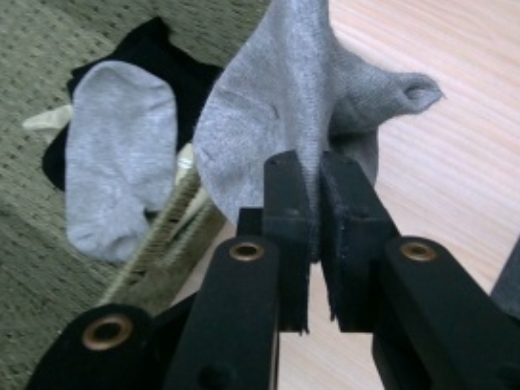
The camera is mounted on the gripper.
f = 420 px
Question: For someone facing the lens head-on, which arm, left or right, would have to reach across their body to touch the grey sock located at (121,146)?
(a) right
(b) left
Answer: b

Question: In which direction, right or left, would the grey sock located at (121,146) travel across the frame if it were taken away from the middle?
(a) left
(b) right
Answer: a

